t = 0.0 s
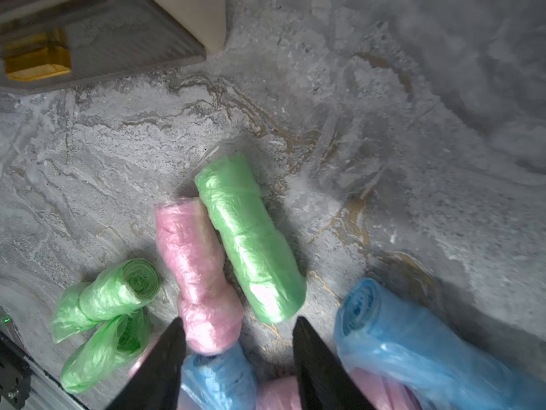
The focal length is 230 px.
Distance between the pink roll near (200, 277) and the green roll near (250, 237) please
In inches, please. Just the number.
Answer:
1.8
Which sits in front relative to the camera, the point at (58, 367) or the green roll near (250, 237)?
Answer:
green roll near (250, 237)
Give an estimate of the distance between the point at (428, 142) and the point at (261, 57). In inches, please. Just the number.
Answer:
4.3
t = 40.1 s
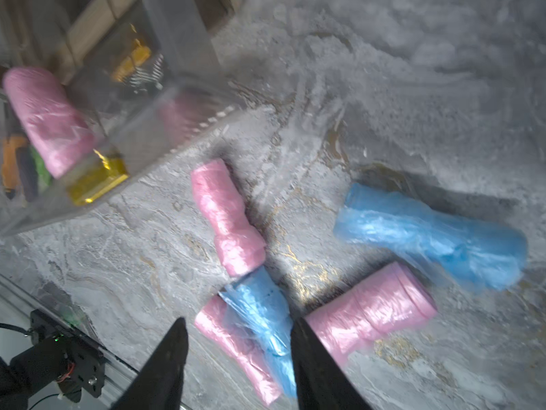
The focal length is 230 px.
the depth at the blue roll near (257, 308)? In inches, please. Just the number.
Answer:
8.0
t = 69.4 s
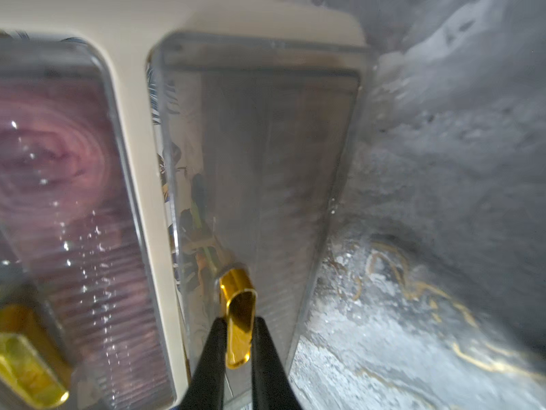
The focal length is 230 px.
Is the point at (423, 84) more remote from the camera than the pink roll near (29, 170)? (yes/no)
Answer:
Yes
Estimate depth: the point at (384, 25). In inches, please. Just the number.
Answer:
3.3
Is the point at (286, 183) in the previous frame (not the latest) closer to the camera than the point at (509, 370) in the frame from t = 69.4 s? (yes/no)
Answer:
No
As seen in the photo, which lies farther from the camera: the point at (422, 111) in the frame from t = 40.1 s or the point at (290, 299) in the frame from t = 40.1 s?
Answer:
point at (290, 299) in the frame from t = 40.1 s
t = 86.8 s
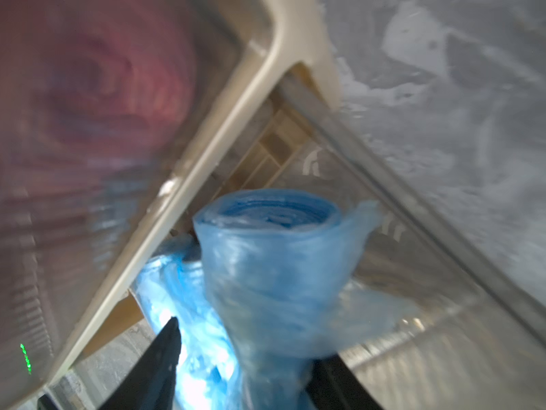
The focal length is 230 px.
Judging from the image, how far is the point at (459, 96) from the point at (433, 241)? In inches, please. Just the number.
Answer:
2.4
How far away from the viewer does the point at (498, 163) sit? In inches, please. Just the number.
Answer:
4.3
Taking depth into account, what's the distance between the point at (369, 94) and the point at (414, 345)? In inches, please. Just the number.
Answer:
4.7
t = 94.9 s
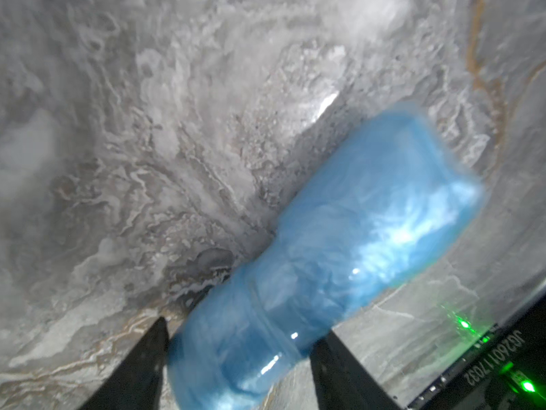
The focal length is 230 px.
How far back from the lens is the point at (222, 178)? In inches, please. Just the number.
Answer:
3.0
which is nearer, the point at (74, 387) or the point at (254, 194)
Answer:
point at (254, 194)
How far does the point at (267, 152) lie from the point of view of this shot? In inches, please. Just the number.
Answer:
3.0
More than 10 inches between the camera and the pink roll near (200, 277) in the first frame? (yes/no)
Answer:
No
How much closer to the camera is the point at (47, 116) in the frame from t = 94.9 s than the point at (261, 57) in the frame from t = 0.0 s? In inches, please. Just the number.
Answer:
3.5
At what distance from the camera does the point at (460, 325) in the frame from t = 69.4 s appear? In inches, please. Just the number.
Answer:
3.3
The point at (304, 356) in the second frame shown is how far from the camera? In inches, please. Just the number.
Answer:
3.2
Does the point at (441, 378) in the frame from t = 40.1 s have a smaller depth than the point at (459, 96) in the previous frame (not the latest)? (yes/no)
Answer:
No
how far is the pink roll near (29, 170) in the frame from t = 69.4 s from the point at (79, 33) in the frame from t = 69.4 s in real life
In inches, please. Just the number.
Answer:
1.3
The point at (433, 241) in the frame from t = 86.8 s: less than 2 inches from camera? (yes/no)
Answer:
No
